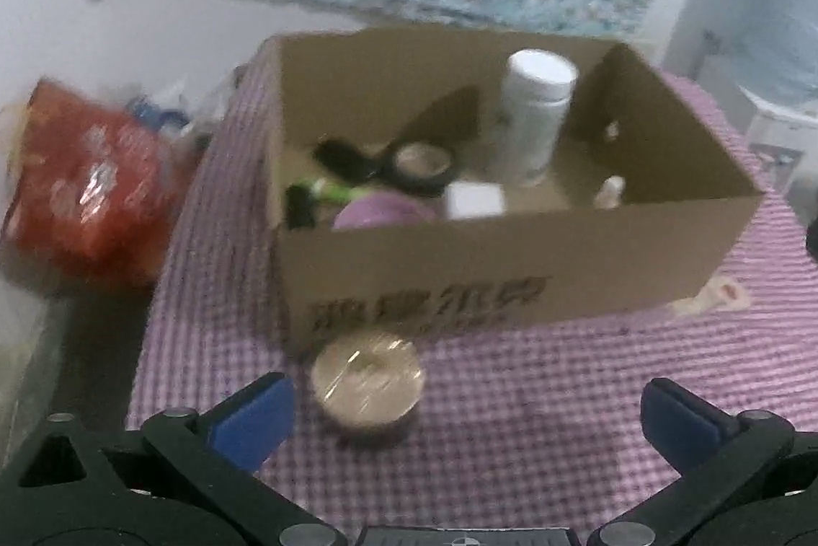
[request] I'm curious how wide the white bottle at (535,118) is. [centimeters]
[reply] 4.8 centimeters.
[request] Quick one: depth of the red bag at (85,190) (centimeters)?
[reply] 59.5 centimeters.
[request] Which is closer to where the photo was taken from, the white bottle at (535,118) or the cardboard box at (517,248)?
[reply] The cardboard box.
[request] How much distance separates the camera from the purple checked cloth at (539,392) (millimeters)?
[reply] 312 millimeters.
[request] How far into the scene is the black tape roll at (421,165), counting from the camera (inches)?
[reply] 16.7 inches.
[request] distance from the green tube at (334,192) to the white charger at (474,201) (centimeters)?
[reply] 10.0 centimeters.
